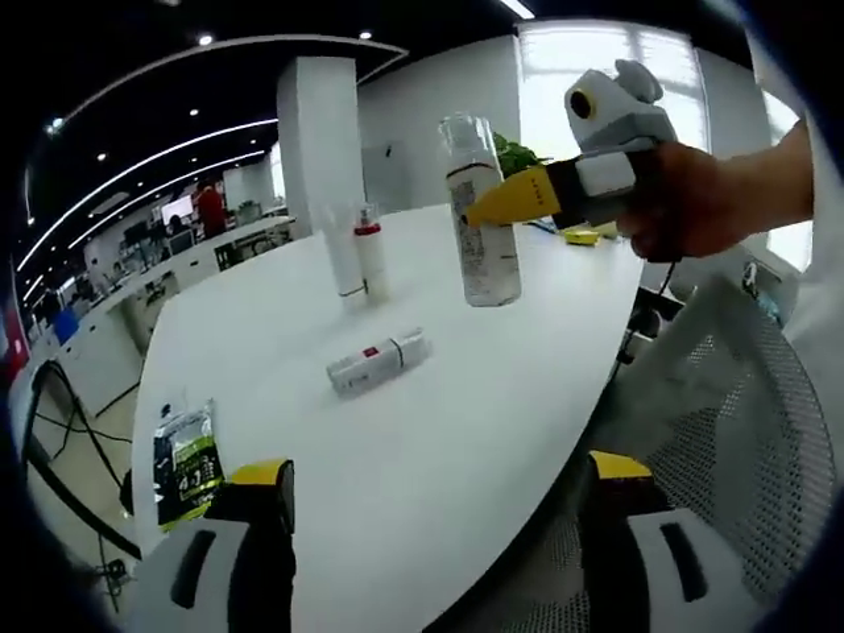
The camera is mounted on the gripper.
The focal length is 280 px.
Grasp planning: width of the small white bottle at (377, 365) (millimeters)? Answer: 41mm.
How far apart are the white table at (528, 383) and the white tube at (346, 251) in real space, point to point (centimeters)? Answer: 30.4cm.
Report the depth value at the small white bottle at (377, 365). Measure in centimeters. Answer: 29.4cm.
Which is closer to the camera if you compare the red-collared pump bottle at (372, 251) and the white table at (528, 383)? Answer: The white table.
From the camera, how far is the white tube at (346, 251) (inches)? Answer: 15.0in.
